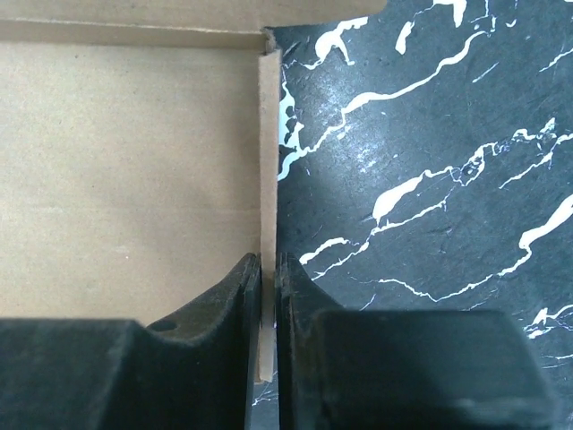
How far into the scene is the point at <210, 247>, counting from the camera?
15.5 centimeters

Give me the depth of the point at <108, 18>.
12.5 centimeters

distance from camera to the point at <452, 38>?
13.4 centimeters

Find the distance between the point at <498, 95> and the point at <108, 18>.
15.3 centimeters

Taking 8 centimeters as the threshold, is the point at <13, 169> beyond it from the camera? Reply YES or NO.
YES

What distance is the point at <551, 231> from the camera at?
16.4 centimeters

